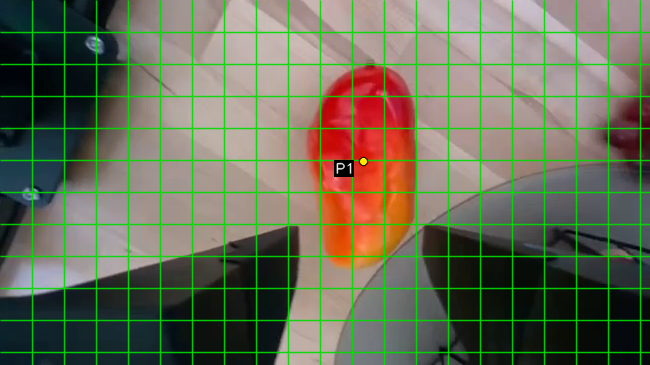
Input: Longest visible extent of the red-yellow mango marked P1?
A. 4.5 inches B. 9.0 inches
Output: A
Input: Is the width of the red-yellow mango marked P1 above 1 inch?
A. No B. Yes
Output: B
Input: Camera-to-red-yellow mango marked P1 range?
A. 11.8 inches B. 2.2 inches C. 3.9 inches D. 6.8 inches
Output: D
